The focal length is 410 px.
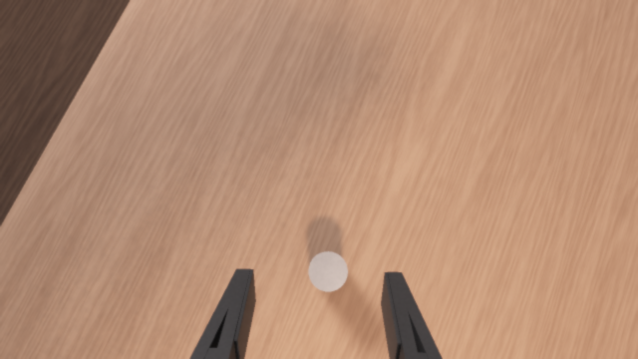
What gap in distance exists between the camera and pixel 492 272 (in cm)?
37.5

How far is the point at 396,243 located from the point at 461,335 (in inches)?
3.81

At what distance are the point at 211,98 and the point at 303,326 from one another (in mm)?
230

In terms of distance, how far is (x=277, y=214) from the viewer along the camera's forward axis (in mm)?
382

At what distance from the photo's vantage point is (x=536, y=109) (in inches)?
15.91

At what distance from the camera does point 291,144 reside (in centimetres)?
39.4

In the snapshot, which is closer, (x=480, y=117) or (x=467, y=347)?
(x=467, y=347)

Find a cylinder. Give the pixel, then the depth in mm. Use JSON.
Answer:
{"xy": [328, 271], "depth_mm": 316}

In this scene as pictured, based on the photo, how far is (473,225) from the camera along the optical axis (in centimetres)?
38.3

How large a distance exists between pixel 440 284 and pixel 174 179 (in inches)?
10.29

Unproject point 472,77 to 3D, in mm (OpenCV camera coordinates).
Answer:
(151, -101, 409)

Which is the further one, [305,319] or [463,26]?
[463,26]

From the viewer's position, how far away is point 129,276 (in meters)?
0.370

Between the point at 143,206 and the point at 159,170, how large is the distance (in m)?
0.037

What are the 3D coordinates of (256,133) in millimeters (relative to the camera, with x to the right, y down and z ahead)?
(-59, -44, 396)

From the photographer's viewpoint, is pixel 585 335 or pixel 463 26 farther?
pixel 463 26

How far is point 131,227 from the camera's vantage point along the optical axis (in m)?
0.378

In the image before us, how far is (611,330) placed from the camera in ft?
1.207
